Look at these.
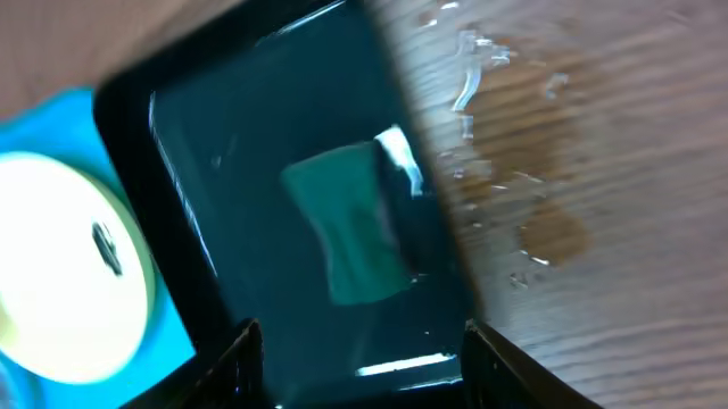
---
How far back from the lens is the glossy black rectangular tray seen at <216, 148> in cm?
25.3 cm
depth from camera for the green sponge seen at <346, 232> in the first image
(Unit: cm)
23.0 cm
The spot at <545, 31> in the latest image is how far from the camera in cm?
19.8 cm
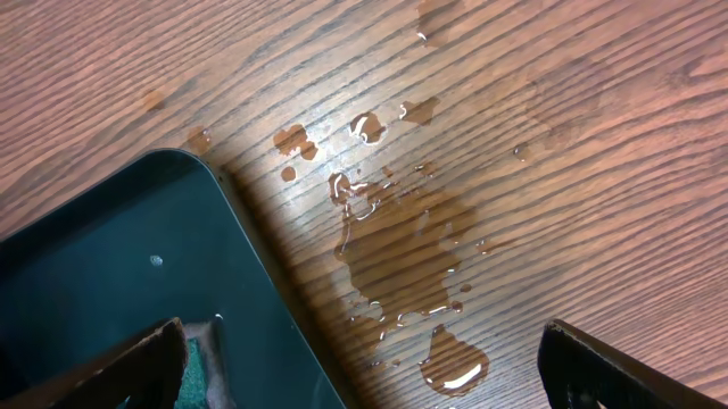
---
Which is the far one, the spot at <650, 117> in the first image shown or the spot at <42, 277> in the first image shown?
The spot at <42, 277> in the first image shown
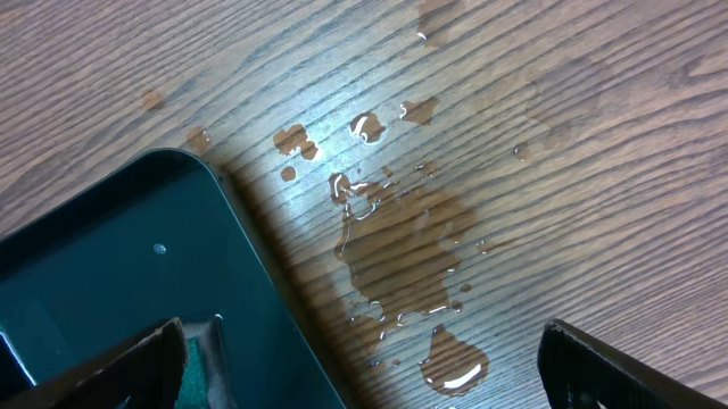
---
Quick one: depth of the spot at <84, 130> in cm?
21.1 cm
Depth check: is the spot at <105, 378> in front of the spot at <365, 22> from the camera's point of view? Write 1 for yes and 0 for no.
1
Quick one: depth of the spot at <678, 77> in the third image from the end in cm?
18.9 cm
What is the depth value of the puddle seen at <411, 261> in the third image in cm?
21.1 cm
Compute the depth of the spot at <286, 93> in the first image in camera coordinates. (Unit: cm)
23.5 cm
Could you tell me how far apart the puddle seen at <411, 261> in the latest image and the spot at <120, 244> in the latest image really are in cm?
16.9 cm
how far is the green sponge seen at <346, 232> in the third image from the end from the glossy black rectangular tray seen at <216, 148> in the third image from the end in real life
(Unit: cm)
10.9 cm
